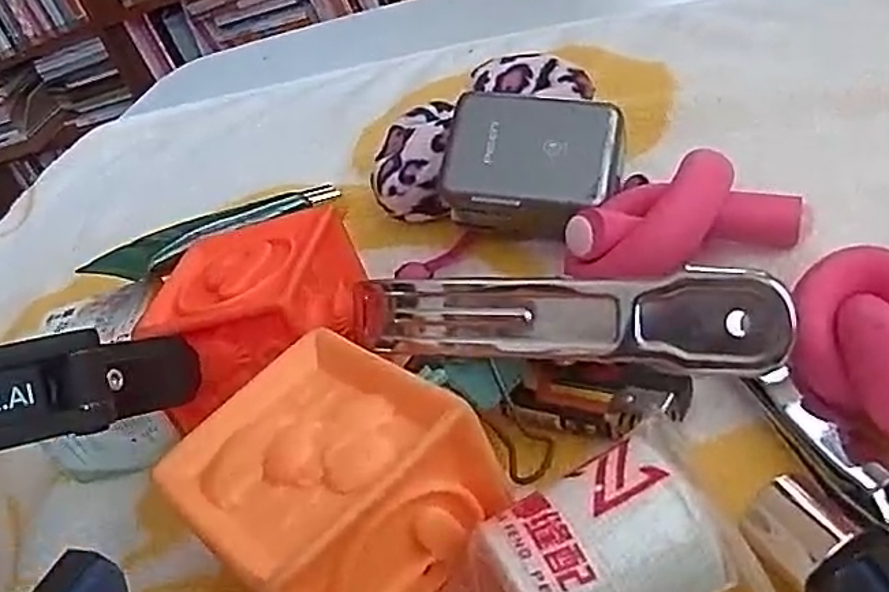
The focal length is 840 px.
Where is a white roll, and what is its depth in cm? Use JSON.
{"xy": [609, 572], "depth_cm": 14.2}
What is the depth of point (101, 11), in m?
1.570
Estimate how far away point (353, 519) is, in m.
0.147
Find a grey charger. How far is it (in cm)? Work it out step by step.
Position in the image: (526, 156)
Edge pixels: (443, 160), (621, 173)
Size in pixels = √((621 − 443)² + (173 − 160)²) = 178 px
Physical size ≈ 5.7 cm
Depth = focal length × physical size ÷ size in pixels = 840 × 5.7 ÷ 178 = 26.9 cm
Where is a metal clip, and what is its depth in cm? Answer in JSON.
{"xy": [631, 317], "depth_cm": 18.1}
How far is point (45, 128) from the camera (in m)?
1.856
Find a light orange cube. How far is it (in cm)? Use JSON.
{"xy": [343, 494], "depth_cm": 15.4}
